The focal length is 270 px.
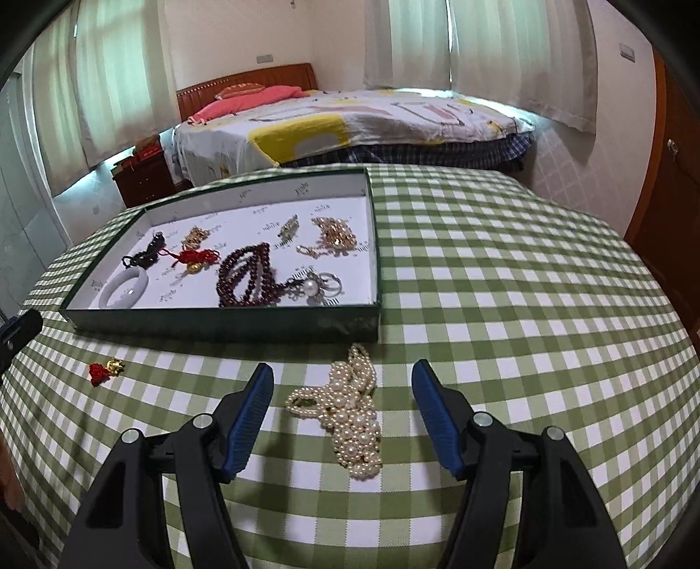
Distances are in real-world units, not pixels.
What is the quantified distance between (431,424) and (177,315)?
15.5 cm

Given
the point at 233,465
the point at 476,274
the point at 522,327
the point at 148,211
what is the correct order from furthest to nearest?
the point at 148,211
the point at 476,274
the point at 522,327
the point at 233,465

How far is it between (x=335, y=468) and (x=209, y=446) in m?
0.07

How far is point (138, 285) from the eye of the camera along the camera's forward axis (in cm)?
21.6

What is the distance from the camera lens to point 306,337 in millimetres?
159

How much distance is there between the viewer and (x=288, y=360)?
0.16 m

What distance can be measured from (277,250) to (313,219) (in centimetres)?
5.9

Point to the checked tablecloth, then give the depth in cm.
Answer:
(502, 306), 17.2 cm

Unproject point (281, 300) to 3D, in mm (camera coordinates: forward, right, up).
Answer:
(191, -42, 1)

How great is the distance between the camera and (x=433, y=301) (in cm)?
18.2

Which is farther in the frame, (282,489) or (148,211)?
(148,211)

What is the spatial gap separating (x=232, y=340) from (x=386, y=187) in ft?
0.82

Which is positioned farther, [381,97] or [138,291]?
[381,97]

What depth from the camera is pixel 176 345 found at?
172 millimetres

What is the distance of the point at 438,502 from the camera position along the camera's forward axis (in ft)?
0.31

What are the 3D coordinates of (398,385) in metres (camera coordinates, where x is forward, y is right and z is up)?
(0.141, 0.032, -0.046)

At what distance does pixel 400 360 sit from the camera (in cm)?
15.2

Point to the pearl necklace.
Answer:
(350, 415)

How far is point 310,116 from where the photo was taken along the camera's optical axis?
0.50 m
